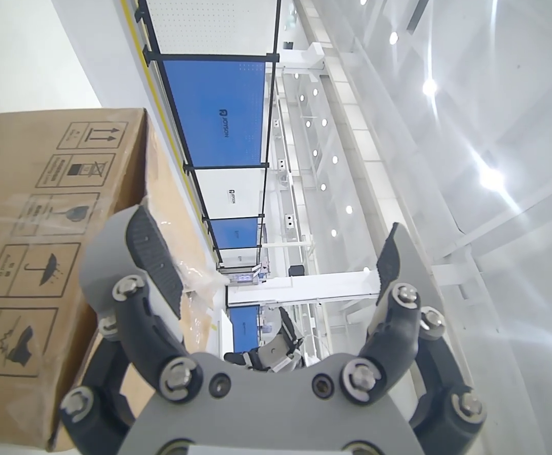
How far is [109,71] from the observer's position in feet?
4.79

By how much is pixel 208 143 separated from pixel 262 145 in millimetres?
693

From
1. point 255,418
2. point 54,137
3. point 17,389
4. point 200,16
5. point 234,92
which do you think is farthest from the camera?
point 234,92

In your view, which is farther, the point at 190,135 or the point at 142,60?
the point at 190,135

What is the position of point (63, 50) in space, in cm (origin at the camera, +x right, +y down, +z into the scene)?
(-29.7, -24.6, 30.2)

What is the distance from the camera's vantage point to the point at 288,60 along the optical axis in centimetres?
770.1

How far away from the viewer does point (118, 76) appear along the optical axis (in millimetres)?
1579

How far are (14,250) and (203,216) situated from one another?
4.59m

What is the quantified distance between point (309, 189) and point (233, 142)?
518.6 cm

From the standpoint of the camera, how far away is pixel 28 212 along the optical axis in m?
0.15

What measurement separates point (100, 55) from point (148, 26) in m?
0.77

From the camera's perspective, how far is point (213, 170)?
3.48m

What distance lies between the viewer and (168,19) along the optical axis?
5.893 feet

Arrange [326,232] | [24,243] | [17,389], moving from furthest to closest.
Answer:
[326,232]
[24,243]
[17,389]

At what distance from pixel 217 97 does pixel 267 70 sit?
2.049ft

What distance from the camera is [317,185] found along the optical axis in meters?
7.96

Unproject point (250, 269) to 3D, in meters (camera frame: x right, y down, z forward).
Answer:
(-0.745, 1.227, 7.239)

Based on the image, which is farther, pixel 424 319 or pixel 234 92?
pixel 234 92

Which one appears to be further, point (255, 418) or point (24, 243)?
point (24, 243)

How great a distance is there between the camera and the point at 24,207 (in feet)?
0.50

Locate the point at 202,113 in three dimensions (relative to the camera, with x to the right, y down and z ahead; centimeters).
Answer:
(-82.2, -127.4, 263.9)

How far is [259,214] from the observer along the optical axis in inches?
184.70

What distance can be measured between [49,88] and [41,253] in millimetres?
284
